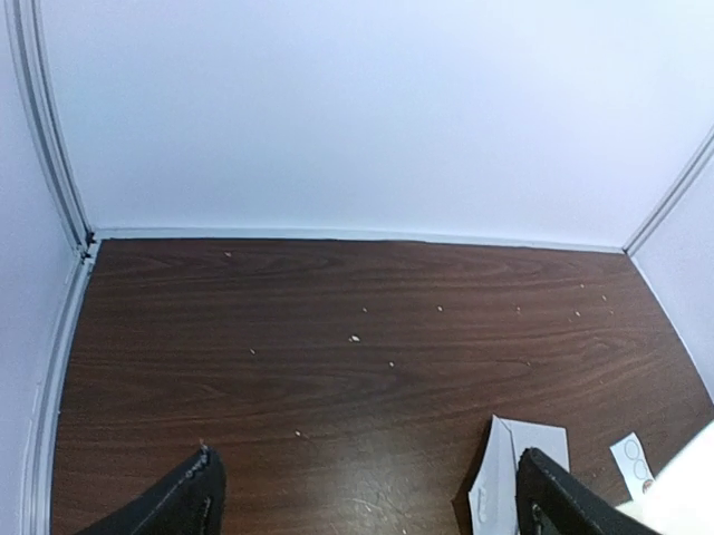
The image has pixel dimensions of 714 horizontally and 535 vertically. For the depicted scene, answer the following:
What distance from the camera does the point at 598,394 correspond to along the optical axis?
19.33 inches

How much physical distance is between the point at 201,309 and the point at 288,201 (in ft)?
0.673

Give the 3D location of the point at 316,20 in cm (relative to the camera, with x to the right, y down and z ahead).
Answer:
(-5.7, -29.1, 35.2)

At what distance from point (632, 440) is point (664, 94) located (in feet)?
1.990

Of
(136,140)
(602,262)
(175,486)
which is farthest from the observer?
(602,262)

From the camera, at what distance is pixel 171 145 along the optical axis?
1.396 ft

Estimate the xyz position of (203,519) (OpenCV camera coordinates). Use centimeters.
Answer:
(-4.3, 6.4, 7.9)

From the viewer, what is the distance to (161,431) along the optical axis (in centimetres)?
32.9

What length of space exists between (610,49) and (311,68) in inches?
17.69

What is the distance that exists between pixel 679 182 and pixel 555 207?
38.7cm

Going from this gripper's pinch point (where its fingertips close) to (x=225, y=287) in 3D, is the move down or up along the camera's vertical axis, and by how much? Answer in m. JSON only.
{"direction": "up", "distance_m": 0.043}

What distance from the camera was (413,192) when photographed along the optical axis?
577mm

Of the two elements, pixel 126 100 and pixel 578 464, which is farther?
pixel 578 464

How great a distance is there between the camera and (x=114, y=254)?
0.452 metres

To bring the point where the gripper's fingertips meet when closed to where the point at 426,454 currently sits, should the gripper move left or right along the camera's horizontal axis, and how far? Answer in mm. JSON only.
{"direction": "right", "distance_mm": 65}

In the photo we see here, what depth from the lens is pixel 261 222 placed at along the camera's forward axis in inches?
21.97

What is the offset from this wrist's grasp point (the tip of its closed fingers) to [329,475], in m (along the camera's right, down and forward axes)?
(-0.039, 0.148, 0.255)

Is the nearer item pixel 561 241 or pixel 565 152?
pixel 565 152

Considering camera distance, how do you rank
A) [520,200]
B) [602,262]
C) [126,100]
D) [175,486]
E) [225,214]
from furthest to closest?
[602,262]
[520,200]
[225,214]
[126,100]
[175,486]

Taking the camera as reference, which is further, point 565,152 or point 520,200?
point 520,200

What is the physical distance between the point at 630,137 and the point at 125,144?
837 millimetres

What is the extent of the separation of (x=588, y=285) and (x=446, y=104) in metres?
0.458

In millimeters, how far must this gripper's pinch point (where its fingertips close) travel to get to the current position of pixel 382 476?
307

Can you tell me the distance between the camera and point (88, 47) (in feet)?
0.965

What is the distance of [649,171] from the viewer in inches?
25.01

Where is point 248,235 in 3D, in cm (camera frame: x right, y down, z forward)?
(-17.6, -6.4, 53.7)

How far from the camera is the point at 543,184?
2.019ft
